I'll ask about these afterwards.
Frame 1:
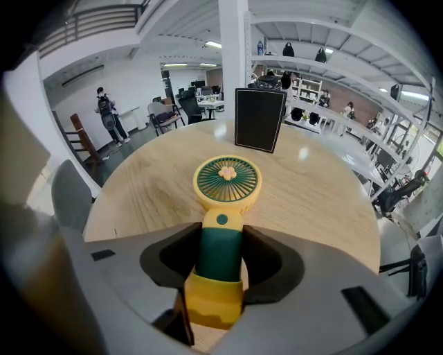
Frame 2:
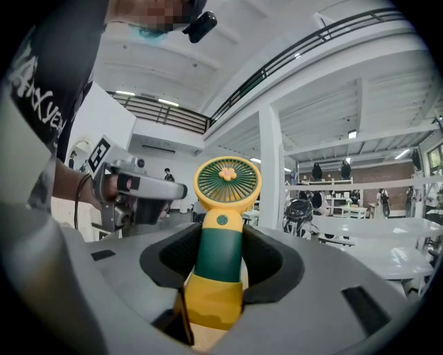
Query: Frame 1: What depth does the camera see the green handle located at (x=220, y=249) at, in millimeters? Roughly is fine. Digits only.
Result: 78
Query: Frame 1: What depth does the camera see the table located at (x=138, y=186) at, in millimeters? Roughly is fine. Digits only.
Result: 161
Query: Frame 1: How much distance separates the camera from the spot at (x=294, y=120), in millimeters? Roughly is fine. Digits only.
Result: 1305
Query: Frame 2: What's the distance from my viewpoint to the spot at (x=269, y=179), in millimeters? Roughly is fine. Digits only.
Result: 1220
